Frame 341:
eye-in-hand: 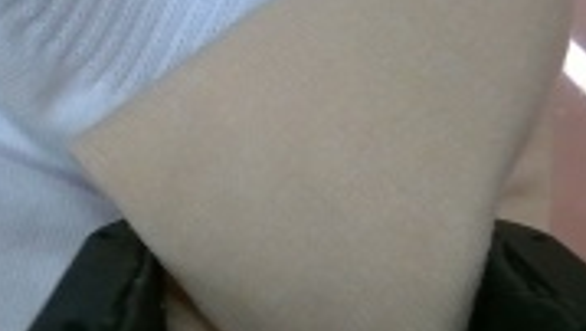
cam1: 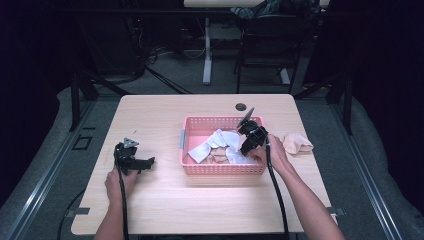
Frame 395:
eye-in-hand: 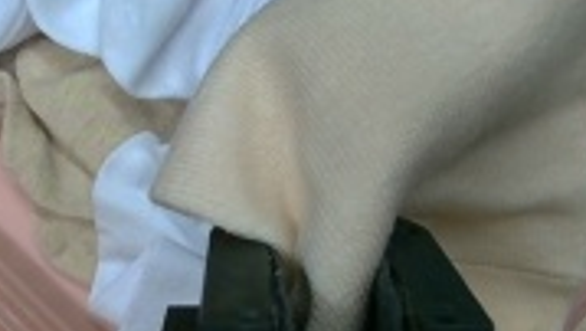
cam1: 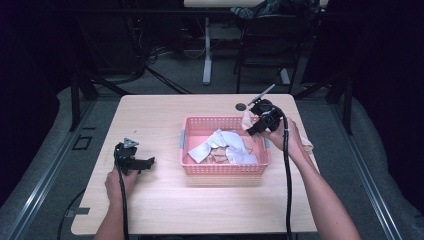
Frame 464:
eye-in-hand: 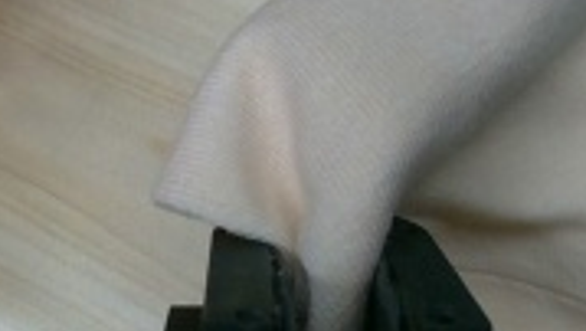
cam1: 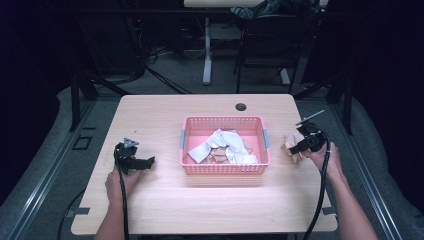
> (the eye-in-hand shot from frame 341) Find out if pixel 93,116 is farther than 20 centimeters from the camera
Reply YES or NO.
NO
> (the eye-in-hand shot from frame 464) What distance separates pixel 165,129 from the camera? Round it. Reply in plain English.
I'd estimate 17 centimeters.
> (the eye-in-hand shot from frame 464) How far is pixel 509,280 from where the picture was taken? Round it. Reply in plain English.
That's 14 centimeters.
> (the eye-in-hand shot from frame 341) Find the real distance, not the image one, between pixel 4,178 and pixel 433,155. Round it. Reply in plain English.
7 centimeters
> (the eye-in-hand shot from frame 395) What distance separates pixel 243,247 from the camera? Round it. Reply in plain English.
9 centimeters from the camera.
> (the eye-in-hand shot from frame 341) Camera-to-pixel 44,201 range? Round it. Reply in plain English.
Around 11 centimeters.
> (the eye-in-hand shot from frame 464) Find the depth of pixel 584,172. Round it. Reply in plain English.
I'd estimate 12 centimeters.
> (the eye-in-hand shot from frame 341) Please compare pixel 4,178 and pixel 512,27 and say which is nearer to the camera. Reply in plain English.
Pixel 512,27 is in front.
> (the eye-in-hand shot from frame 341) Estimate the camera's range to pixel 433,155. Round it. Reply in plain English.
8 centimeters or so.
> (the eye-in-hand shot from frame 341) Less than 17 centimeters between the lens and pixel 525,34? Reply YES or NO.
YES
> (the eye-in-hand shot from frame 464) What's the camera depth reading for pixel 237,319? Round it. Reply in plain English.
Around 8 centimeters.
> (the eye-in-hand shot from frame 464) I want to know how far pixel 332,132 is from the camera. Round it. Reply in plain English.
Maybe 9 centimeters.
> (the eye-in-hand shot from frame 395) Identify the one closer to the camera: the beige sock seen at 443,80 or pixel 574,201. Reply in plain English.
The beige sock seen at 443,80 is nearer the lens.
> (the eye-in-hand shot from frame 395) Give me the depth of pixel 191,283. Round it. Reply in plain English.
That's 22 centimeters.
